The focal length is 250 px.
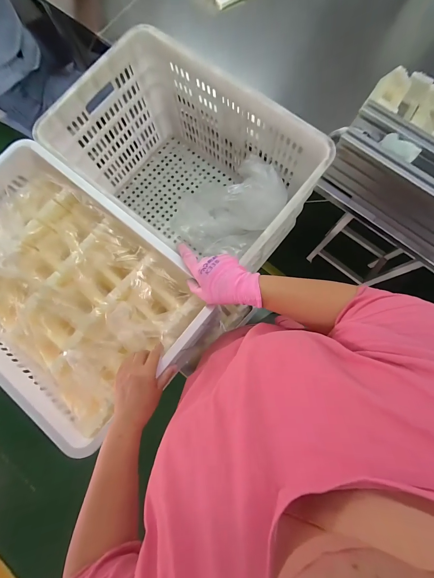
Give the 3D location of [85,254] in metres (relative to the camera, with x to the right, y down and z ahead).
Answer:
(-0.256, -0.067, 0.489)

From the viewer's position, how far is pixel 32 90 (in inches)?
34.65

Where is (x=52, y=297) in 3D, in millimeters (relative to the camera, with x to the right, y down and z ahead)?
(-323, 17, 494)

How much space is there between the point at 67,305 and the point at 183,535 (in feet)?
1.46

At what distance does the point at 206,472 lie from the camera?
0.768 feet

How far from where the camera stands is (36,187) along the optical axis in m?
0.55

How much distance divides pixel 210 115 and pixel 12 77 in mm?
711

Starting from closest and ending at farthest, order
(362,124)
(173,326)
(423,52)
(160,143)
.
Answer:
(173,326), (362,124), (160,143), (423,52)

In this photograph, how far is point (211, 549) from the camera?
183mm

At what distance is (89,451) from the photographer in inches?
16.10

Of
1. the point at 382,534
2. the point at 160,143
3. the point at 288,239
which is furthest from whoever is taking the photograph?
the point at 288,239

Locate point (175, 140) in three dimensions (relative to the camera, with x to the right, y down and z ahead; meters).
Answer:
(-0.142, -0.506, 0.853)

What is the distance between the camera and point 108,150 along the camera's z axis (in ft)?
2.31

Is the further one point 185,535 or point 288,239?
point 288,239

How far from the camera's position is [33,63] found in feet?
2.77

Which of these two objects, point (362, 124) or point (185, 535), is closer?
point (185, 535)

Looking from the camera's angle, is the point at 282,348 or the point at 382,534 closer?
the point at 382,534

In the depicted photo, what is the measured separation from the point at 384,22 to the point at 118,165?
2.06 m

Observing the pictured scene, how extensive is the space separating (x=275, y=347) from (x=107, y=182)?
733mm

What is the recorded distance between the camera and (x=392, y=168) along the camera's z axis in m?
0.49

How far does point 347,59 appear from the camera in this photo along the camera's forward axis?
1804 millimetres

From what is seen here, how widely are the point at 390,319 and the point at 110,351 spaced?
445mm

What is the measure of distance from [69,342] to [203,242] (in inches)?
16.95
